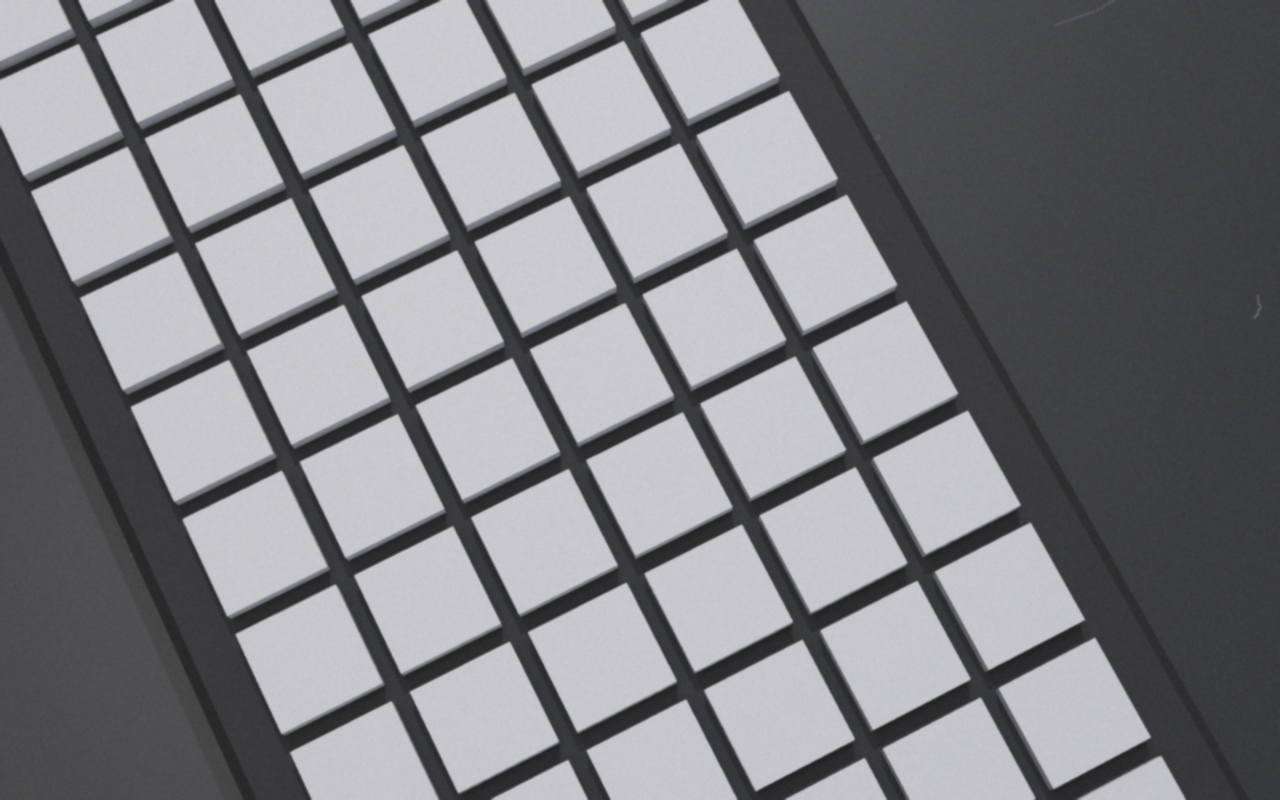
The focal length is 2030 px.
Prompt: How far off is the point at (521, 219) from whoever took this picture in m? A rough figure will do. Digits only.
Response: 0.31

Prompt: Could you estimate how far the point at (962, 646) is from the camera in m? A rough figure will do. Digits only.
Response: 0.30

Prompt: what is distance of the point at (221, 178) to the camera
[m] A rough figure will do. Digits only.
Response: 0.31

Prompt: Tell me the distance from the camera to the point at (1120, 363). [m] A rough figure will do. Digits only.
Response: 0.32

